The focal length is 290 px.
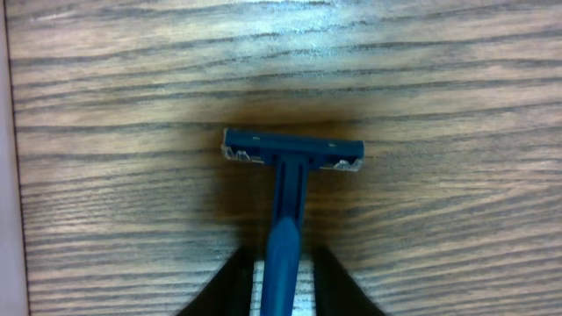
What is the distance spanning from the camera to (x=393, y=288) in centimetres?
10.3

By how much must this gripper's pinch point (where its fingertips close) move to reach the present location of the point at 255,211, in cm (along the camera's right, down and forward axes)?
(-0.8, -1.6, 0.4)

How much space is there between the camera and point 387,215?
9.8 centimetres

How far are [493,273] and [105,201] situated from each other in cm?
14.0

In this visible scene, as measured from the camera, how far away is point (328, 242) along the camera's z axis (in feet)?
0.328

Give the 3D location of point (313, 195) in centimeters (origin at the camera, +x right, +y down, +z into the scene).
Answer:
(1.2, 1.3, 9.7)

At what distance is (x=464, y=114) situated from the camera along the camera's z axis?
90mm

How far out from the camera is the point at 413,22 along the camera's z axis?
0.282 ft

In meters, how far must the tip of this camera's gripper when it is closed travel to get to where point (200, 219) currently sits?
0.031

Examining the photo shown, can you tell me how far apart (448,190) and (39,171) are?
14.1 cm

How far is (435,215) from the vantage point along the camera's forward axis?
97 millimetres

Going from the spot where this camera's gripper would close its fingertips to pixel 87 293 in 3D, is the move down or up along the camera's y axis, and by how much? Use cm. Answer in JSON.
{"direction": "down", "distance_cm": 1.7}

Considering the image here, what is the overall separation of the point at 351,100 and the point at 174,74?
5.8 cm

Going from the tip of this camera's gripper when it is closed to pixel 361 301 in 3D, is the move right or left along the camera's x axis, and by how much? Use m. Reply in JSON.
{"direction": "right", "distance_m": 0.017}

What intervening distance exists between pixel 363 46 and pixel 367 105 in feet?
0.060

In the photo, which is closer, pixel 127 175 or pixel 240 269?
pixel 240 269

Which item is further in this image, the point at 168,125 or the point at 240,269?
the point at 168,125

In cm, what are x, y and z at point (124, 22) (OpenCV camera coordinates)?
(-4.9, -4.2, 8.9)

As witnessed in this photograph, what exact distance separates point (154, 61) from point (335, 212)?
0.078 meters

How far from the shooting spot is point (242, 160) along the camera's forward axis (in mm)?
92

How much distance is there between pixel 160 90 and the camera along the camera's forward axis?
93 mm

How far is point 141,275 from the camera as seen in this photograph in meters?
0.105

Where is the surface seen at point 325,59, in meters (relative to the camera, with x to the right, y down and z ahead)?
(0.015, -0.031, 0.089)

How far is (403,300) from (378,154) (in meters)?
0.056

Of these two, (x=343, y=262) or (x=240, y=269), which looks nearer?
(x=240, y=269)
